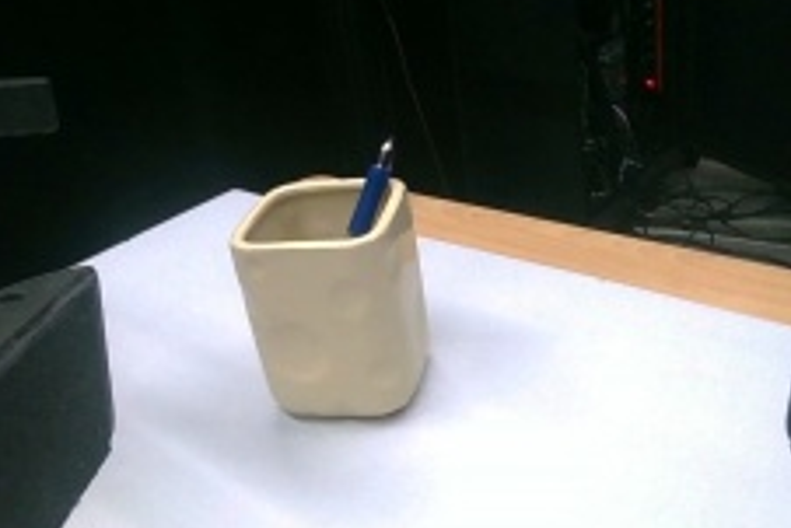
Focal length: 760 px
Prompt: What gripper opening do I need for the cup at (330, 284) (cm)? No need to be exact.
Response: approx. 9 centimetres

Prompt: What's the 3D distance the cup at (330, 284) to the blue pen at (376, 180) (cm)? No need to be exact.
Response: approx. 8 centimetres

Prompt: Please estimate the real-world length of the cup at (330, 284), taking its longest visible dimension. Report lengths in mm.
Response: approx. 131 millimetres

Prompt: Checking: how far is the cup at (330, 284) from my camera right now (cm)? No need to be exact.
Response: approx. 36 centimetres

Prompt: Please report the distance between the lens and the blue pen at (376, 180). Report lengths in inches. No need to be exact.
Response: approx. 16 inches

